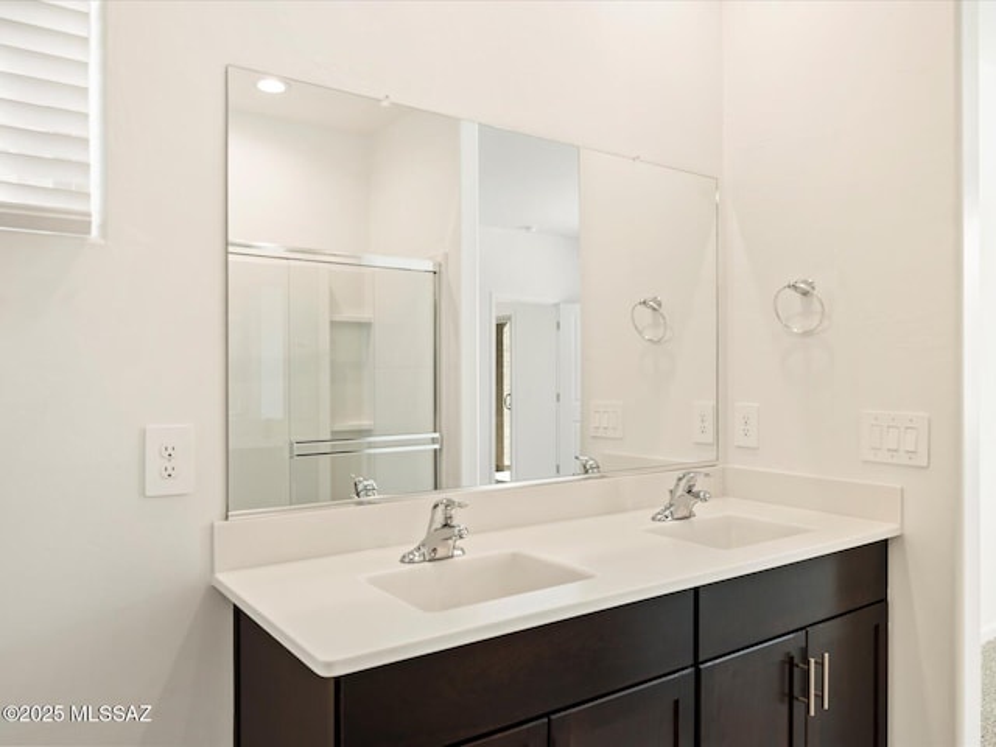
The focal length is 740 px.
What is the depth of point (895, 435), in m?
1.86
